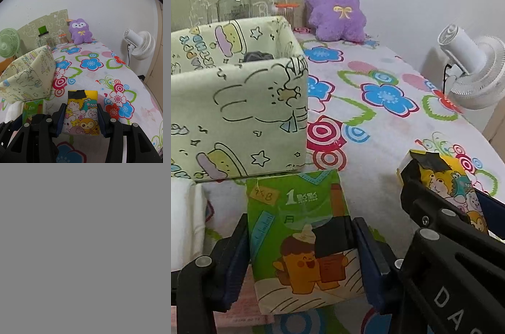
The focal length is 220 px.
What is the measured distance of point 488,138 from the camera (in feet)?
3.546

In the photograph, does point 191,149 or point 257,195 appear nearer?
point 257,195

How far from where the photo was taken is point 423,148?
22.5 centimetres

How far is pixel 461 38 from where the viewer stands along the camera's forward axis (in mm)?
492

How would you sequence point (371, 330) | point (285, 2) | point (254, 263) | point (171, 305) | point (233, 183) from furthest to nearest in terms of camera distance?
point (285, 2)
point (233, 183)
point (371, 330)
point (254, 263)
point (171, 305)

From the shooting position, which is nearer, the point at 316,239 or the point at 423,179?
the point at 316,239

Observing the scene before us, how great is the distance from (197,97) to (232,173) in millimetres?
71

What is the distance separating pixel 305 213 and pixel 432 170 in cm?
8.2

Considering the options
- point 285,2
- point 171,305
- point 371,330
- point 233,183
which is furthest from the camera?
point 285,2

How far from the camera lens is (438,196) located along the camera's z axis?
10.4cm

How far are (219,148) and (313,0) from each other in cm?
45.2

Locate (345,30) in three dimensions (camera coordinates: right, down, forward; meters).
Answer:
(0.027, -0.301, 0.426)

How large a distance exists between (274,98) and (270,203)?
6.0 cm

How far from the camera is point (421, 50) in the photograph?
2.231 ft

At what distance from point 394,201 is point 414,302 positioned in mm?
118

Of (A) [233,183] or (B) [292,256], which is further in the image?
(A) [233,183]

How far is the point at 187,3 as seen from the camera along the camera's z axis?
35.0 cm

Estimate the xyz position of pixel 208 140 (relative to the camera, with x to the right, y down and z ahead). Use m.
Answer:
(-0.084, -0.018, 0.127)

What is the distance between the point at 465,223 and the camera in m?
0.077

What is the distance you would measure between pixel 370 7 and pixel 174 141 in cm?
64.1

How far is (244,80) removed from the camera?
10.4 centimetres

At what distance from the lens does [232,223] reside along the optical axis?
0.464 feet

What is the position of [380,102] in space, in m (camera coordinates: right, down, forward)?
(0.056, -0.081, 0.272)
